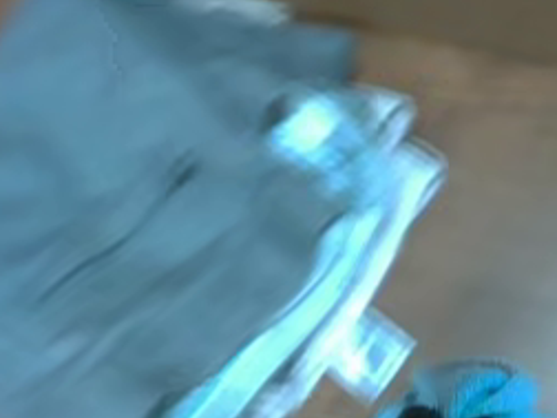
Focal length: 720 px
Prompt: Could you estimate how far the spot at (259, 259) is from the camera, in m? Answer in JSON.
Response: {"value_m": 0.423}

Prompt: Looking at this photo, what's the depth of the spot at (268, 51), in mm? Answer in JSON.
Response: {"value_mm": 457}

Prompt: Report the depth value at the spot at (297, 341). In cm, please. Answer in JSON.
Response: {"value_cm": 40.9}

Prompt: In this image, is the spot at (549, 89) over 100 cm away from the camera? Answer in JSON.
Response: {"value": false}

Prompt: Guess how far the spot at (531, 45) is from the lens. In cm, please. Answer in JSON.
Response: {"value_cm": 46.6}

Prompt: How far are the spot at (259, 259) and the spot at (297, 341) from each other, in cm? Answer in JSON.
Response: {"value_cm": 5.1}

